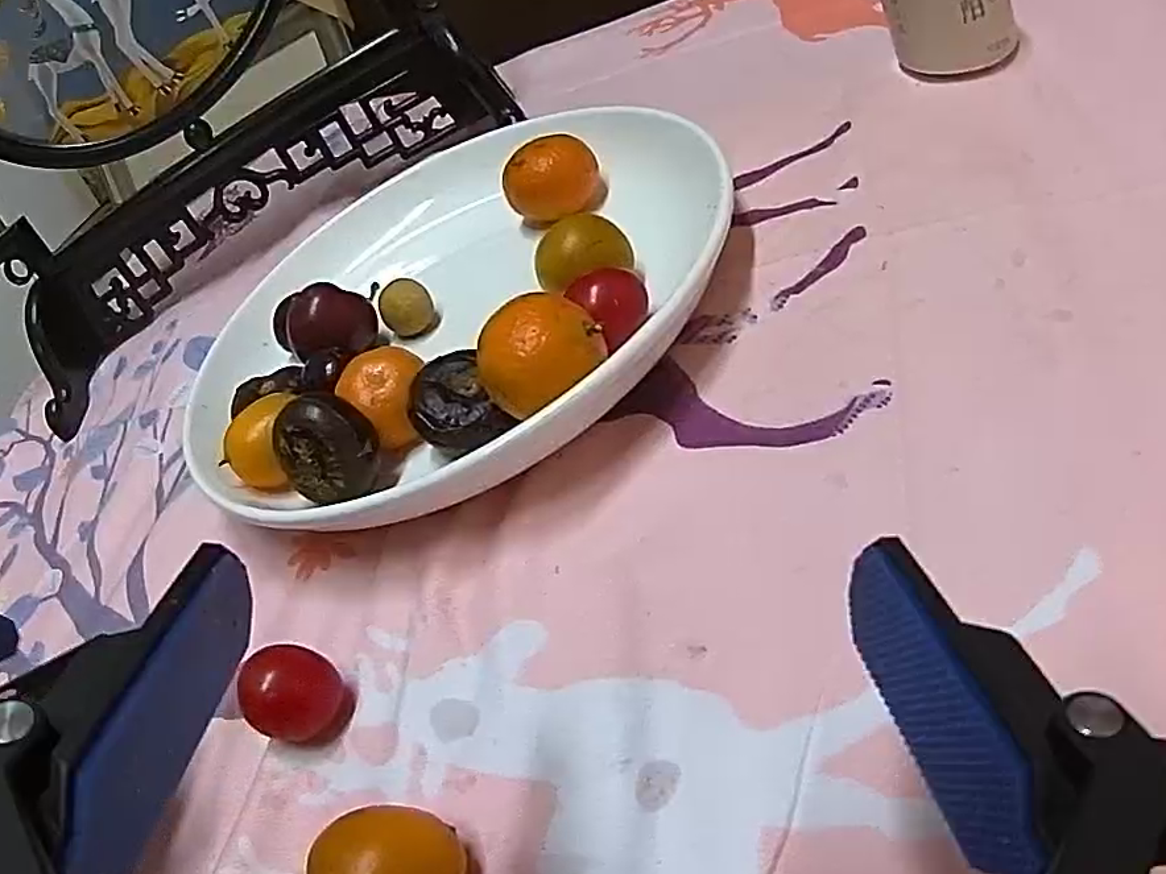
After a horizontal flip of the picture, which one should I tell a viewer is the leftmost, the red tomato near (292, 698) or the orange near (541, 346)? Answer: the orange
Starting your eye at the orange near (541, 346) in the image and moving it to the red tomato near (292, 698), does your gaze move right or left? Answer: left
